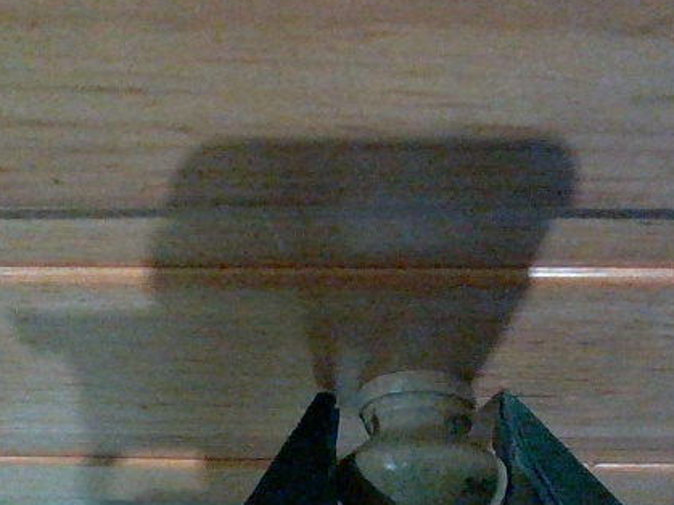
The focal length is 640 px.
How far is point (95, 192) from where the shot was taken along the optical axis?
2.53 inches

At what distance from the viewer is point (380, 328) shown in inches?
3.20

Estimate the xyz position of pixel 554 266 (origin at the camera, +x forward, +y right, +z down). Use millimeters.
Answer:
(72, 24, 2)

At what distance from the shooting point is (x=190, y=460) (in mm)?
128

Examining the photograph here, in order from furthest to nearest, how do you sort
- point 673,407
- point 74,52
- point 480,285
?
1. point 673,407
2. point 480,285
3. point 74,52

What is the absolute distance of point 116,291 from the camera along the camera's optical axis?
0.251ft

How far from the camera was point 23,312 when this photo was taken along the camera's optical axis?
8.0cm

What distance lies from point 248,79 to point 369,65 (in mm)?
10

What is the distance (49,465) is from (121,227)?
87mm

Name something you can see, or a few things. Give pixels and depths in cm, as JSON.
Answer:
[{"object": "small round knob", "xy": [420, 470], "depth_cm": 8.2}]

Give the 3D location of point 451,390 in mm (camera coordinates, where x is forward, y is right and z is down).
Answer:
(89, 16, 19)

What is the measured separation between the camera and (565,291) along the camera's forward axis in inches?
2.93

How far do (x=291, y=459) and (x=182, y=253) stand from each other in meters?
0.029

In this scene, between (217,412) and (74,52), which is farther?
(217,412)

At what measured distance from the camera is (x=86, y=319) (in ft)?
0.266

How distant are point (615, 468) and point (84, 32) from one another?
11.9 centimetres

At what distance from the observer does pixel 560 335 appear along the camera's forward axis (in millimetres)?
82
